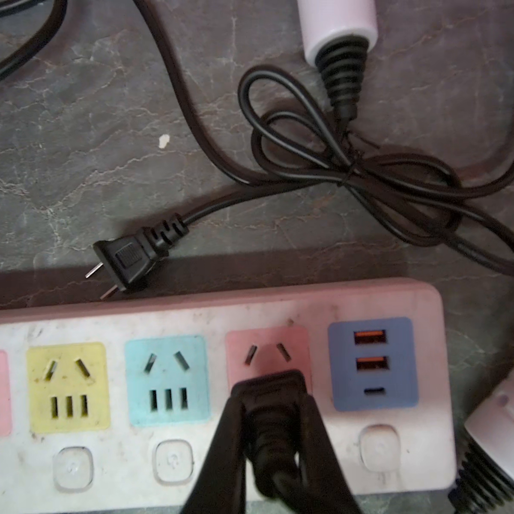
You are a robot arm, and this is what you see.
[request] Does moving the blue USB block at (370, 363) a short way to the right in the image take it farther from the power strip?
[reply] Yes.
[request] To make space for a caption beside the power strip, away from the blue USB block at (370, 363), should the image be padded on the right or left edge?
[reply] Left.
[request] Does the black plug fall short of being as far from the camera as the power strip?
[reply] Yes.
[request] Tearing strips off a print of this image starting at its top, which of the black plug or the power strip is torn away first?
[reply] The power strip.
